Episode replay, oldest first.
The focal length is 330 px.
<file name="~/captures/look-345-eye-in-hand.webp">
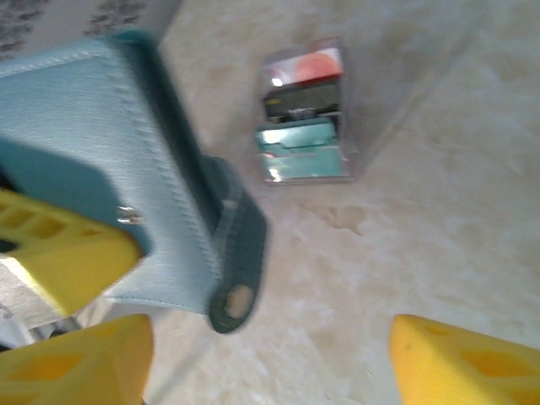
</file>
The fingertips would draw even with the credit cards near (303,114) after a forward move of 0.280 meters.
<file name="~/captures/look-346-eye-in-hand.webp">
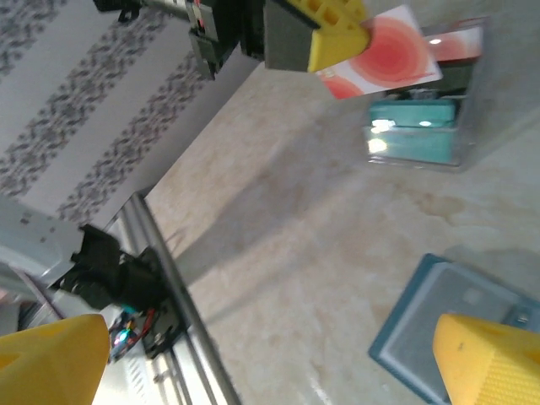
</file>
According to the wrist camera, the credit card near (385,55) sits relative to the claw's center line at 0.068 meters up.
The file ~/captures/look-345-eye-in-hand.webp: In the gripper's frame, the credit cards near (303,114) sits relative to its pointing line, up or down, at 0.009 meters up.
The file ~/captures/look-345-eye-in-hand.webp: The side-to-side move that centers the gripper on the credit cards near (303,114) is 0.036 meters right.
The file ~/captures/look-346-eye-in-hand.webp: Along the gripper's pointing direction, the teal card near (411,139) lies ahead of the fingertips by 0.262 meters.
